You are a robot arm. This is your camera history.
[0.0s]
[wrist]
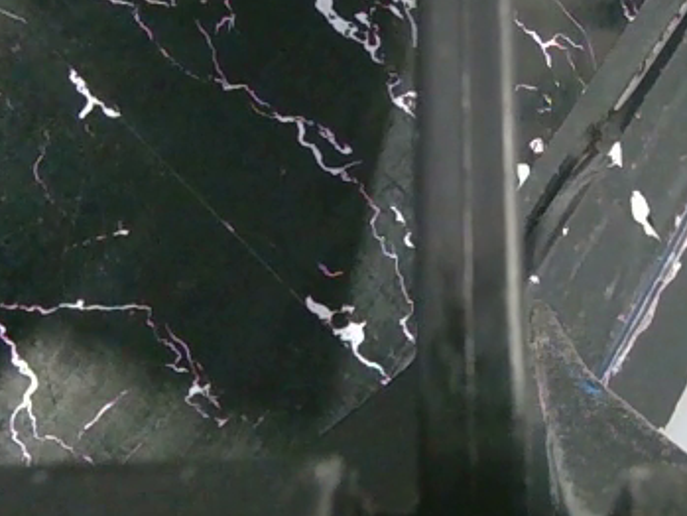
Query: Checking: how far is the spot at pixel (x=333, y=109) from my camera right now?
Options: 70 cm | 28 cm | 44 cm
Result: 28 cm
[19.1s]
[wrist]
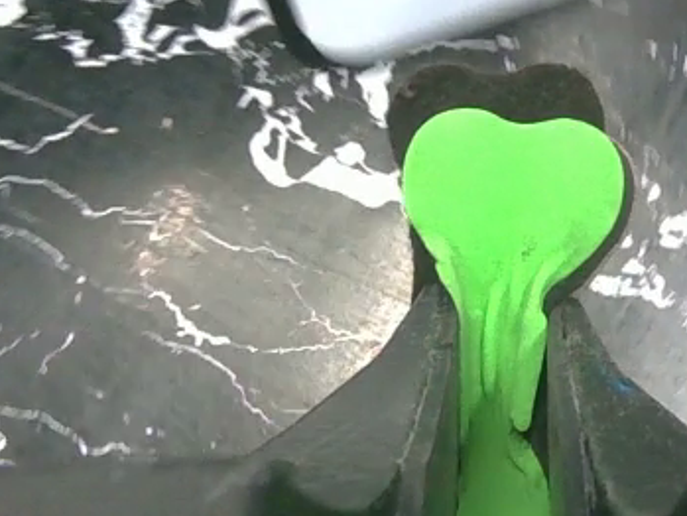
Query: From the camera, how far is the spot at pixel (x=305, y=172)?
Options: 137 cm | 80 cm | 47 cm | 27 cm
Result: 27 cm
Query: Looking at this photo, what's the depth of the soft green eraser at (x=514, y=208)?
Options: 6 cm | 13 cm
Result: 13 cm
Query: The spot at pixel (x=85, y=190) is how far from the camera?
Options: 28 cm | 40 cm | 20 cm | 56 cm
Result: 28 cm
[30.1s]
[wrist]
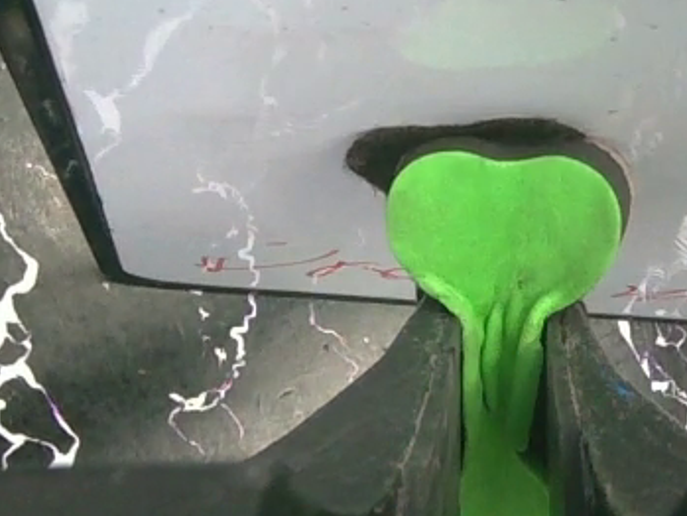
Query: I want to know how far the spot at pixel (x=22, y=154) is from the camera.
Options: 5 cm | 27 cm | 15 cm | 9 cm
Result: 27 cm
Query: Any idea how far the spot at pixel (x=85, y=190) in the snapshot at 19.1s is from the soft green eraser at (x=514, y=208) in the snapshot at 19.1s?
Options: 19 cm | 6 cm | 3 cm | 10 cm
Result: 19 cm
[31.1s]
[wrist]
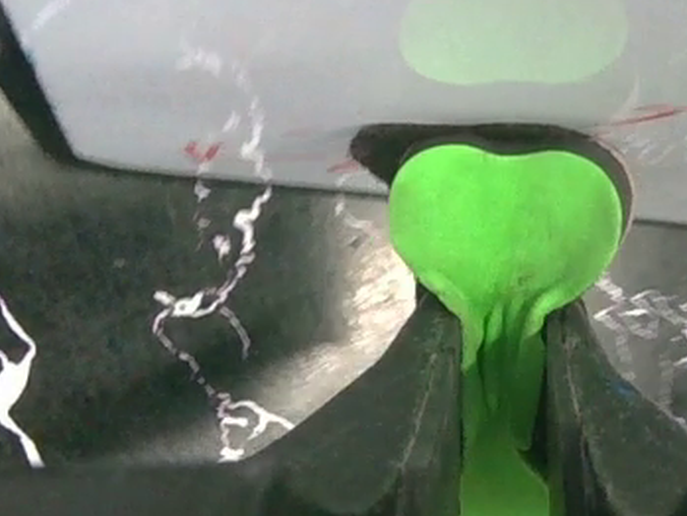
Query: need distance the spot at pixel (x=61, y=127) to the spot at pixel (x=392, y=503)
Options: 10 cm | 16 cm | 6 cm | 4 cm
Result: 16 cm
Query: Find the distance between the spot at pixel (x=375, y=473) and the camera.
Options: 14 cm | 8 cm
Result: 8 cm
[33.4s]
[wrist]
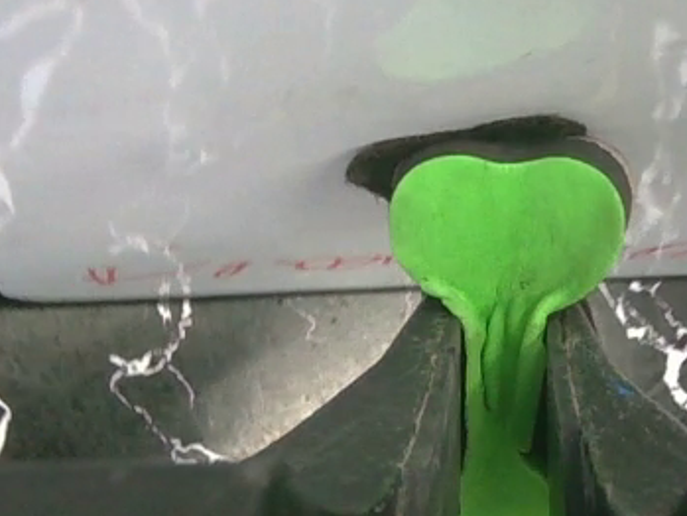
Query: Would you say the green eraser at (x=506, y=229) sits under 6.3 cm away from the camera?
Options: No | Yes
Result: No
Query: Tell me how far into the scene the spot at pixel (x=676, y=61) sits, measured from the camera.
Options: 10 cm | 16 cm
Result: 10 cm
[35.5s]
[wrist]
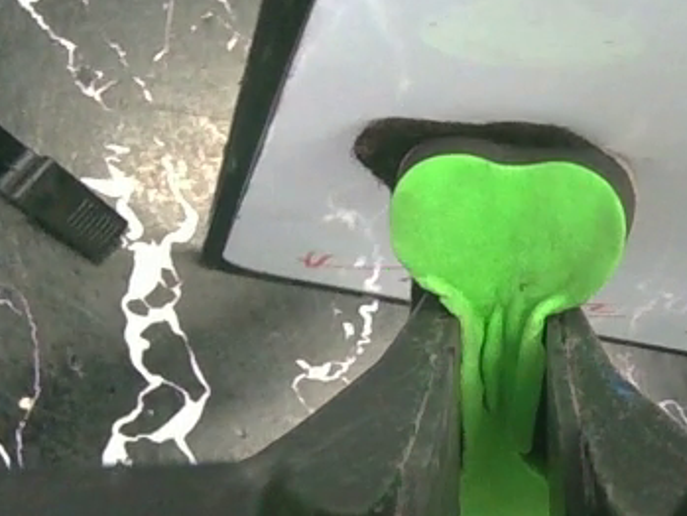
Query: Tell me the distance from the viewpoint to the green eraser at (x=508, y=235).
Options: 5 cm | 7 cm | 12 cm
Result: 12 cm
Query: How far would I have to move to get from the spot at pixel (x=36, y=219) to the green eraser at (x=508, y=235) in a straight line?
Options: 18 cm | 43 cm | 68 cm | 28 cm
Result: 18 cm
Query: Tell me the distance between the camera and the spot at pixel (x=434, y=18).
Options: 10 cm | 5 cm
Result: 10 cm
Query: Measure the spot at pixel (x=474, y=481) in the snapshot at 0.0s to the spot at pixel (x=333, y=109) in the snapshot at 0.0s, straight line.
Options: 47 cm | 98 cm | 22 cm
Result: 22 cm
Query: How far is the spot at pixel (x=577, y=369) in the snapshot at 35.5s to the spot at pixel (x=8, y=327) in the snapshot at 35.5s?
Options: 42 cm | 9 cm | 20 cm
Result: 20 cm
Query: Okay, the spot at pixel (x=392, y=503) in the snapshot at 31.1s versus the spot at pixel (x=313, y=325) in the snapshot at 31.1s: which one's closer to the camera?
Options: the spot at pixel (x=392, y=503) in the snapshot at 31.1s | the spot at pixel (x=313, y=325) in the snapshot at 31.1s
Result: the spot at pixel (x=392, y=503) in the snapshot at 31.1s
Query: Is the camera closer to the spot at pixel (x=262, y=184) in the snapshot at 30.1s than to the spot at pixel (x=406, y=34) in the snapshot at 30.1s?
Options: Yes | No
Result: No
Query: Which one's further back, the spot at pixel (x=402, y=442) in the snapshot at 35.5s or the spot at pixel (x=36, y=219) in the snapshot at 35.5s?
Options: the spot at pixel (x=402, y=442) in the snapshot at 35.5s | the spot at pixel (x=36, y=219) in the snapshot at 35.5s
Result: the spot at pixel (x=36, y=219) in the snapshot at 35.5s
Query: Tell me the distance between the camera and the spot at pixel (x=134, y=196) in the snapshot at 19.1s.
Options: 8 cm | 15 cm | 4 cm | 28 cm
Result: 28 cm
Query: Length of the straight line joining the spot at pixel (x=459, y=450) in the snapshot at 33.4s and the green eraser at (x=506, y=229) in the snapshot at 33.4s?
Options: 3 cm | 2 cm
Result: 3 cm
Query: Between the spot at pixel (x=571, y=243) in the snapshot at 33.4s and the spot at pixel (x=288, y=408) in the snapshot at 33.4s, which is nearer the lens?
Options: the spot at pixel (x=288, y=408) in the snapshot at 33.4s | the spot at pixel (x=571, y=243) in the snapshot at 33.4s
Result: the spot at pixel (x=571, y=243) in the snapshot at 33.4s
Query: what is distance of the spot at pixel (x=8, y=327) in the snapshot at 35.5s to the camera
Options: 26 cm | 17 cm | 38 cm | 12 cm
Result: 26 cm
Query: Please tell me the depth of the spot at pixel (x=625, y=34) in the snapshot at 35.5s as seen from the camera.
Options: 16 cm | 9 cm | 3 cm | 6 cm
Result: 9 cm
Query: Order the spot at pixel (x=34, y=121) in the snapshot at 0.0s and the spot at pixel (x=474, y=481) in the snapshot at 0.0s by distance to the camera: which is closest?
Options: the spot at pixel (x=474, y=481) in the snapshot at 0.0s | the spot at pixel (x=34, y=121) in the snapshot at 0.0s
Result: the spot at pixel (x=474, y=481) in the snapshot at 0.0s
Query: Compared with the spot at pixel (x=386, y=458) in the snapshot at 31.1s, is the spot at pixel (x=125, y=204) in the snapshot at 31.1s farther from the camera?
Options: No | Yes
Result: Yes
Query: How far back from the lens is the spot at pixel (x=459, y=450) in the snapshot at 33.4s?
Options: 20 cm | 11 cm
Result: 11 cm
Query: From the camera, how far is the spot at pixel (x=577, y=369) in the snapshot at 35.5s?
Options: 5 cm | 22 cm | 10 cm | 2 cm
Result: 10 cm
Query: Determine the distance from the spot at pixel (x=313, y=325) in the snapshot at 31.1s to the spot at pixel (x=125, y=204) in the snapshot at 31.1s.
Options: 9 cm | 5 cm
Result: 5 cm
